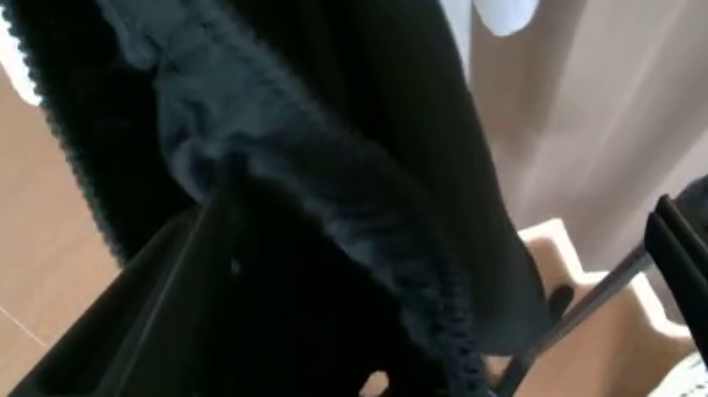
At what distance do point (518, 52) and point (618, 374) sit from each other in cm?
75.0

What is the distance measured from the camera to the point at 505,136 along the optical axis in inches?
37.86

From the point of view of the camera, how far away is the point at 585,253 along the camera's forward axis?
1170 mm

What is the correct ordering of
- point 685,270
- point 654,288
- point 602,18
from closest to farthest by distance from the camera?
point 685,270 → point 602,18 → point 654,288

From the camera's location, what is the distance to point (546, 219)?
1214mm

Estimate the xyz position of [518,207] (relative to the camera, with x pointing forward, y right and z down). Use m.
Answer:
(1.121, 0.326, 0.018)

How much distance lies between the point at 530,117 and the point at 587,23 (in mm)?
223

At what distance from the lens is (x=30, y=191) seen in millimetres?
1436

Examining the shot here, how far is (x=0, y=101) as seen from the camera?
1.559m

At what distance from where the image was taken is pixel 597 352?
45.94 inches

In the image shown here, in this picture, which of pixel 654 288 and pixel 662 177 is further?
pixel 654 288

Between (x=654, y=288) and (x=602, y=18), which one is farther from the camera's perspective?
(x=654, y=288)

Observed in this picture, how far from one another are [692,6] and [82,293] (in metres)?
1.272

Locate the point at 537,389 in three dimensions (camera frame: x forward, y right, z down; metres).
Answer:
(1.140, 0.381, 0.396)

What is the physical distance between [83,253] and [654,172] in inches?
47.18

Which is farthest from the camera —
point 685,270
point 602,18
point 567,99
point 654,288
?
point 654,288

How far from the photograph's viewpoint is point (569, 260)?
124.1 cm

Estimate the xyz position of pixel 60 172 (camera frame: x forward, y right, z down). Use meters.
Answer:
(1.453, -0.705, -0.061)

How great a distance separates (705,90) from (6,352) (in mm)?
1382

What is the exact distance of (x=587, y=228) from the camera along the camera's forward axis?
3.663 ft

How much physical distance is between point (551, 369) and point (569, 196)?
36.5 cm

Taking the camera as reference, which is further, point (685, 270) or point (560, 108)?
point (560, 108)

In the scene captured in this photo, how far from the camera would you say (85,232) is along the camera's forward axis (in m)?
1.376
